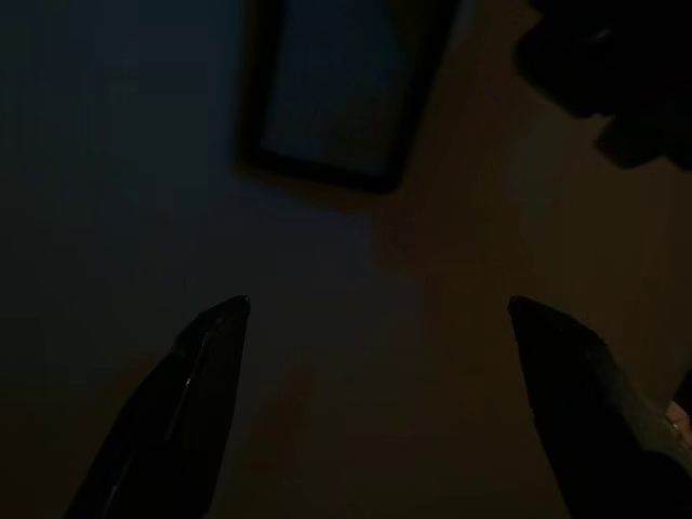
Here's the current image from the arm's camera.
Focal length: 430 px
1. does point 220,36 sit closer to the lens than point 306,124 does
Yes.
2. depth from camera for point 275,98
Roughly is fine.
21 cm.
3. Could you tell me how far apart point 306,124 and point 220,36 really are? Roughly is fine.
5 cm.
